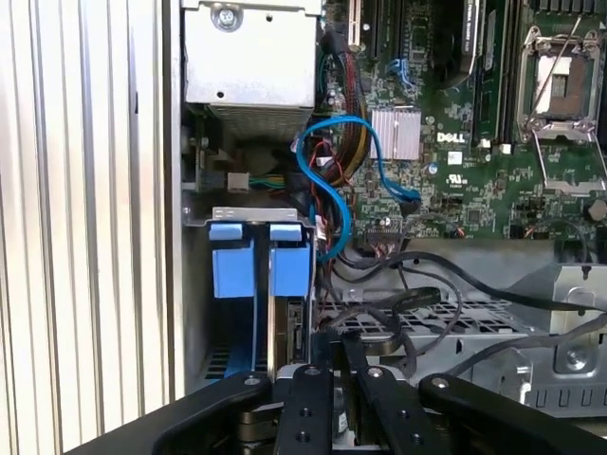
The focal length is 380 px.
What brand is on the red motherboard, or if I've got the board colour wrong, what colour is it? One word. Green
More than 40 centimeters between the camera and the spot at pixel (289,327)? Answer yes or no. No.
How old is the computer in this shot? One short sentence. I can't tell its age from the photo.
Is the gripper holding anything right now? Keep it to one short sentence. I can't see anything clearly held, though the fingertips are close to some dark cables and parts in the case.
